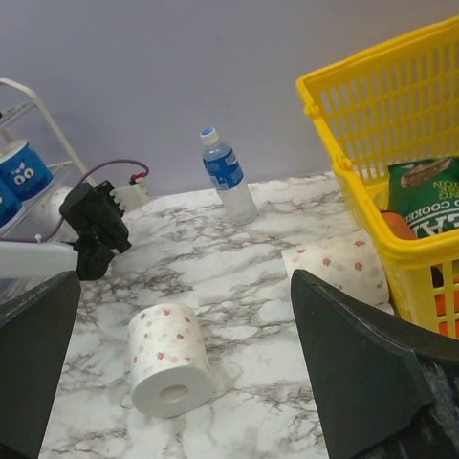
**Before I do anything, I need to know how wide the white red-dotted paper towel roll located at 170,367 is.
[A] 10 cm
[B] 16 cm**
A

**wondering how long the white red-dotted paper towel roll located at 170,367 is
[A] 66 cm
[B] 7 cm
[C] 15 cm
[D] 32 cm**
C

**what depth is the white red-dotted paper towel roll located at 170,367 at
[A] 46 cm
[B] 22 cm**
A

